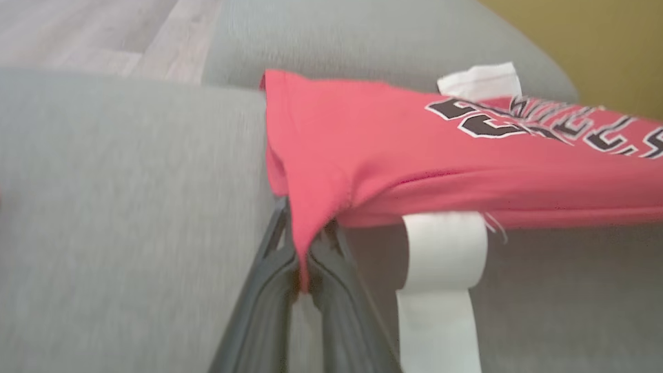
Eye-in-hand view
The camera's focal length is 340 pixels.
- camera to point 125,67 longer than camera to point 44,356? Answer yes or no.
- Yes.
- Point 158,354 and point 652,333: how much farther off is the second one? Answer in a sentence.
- The depth gap between point 158,354 and the farther point 652,333 is 50 millimetres.
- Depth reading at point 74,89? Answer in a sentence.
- The distance from the camera to point 74,89 is 214 millimetres.
